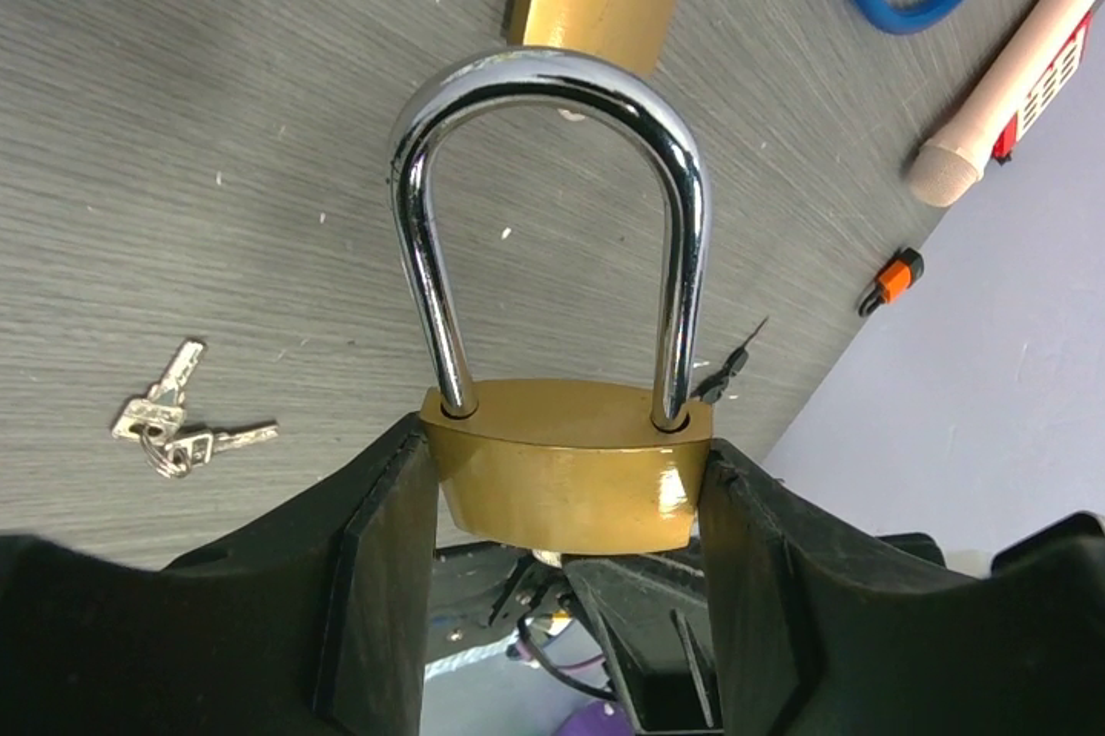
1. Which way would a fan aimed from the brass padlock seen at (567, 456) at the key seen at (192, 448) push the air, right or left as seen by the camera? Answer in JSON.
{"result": "left"}
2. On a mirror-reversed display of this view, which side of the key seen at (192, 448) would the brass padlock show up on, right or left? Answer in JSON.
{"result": "left"}
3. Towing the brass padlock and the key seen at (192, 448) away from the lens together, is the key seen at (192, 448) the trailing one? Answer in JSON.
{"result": "no"}
